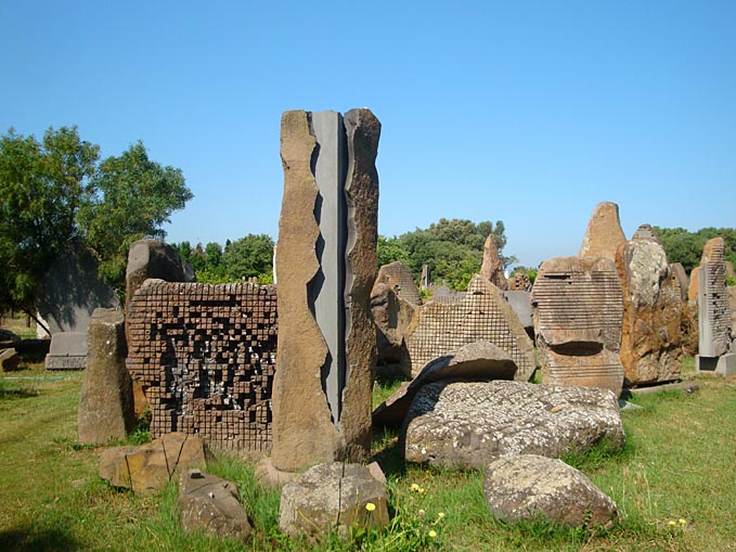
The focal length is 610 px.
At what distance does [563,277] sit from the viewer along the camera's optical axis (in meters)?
7.40

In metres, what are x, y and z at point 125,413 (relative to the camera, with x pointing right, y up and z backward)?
(-2.46, -1.40, -6.29)

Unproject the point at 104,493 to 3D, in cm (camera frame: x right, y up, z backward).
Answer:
(-197, -163, -464)

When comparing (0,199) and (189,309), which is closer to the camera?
(189,309)

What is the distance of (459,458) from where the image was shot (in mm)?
4851

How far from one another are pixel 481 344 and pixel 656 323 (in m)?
2.95

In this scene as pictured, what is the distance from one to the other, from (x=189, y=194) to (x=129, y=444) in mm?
15811

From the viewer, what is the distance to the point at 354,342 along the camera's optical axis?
446cm

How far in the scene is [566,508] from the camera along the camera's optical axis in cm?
360

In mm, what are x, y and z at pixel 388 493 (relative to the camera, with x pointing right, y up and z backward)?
(140, -1458, -4076)

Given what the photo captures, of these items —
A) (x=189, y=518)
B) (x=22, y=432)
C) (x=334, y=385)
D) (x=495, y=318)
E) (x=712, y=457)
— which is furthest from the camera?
(x=495, y=318)

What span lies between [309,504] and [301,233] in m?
1.85

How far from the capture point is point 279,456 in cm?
439

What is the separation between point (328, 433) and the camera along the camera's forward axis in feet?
14.3

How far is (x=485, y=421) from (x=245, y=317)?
7.59ft

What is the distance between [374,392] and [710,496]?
184 inches

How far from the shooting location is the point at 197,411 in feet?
18.4

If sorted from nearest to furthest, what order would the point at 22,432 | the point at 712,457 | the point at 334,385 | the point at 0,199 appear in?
the point at 334,385 < the point at 712,457 < the point at 22,432 < the point at 0,199

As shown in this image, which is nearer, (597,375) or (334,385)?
(334,385)

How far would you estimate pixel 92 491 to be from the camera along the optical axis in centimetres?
471

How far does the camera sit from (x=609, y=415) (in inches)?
210

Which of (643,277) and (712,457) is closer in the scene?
(712,457)

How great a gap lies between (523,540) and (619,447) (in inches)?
83.7
